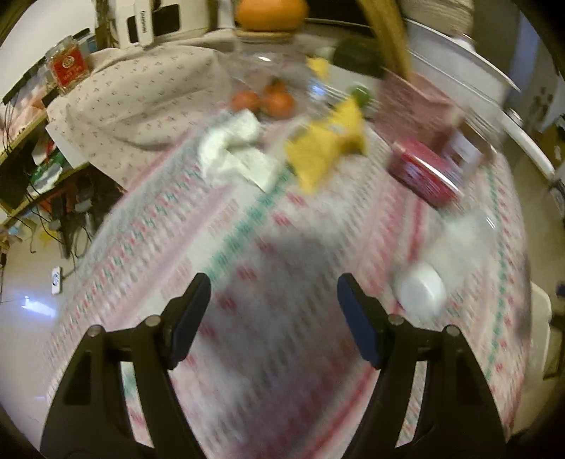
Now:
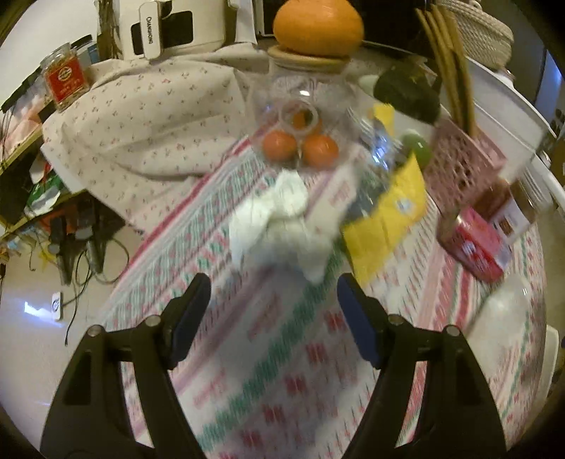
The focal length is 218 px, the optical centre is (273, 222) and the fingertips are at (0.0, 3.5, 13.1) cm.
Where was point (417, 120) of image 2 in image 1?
[364, 75]
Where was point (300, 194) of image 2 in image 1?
[252, 124]
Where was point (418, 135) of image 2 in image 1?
[364, 86]
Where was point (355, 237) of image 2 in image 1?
[296, 153]
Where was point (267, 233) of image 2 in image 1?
[228, 155]
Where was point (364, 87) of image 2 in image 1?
[321, 56]
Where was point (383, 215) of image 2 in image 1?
[314, 132]
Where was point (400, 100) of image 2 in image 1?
[350, 62]
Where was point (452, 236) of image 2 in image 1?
[398, 163]
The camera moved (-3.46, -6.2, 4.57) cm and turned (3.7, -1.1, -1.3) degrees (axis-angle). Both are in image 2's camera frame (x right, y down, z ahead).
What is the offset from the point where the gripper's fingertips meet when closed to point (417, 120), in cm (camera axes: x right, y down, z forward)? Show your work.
Match in image 1: (364, 75)
Lens distortion: too large to triangulate
Depth ≈ 18.2 cm
Right of the camera ≈ 15.9 cm
Down from the camera ≈ -11.2 cm
Offset = (right, down, depth) - fingertips = (15.9, -11.2, 18.2) - (0.0, 3.5, 13.1) = (15.9, -14.7, 5.1) cm
If I closed now, would that point be between the fingertips? no
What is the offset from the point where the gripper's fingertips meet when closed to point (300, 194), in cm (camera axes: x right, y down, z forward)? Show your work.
Match in image 1: (252, 124)
Lens distortion: too large to triangulate
Depth ≈ 16.1 cm
Right of the camera = (x - centre x) * depth / focal length = (300 - 273) * 16.1 / 218 = 2.0 cm
Down from the camera = (y - centre y) * depth / focal length = (194 - 222) * 16.1 / 218 = -2.1 cm
Offset = (right, down, depth) - fingertips = (2.0, -2.1, 16.1) - (0.0, 3.5, 13.1) = (2.0, -5.6, 3.0) cm
If I closed now, would that point be between the fingertips? no
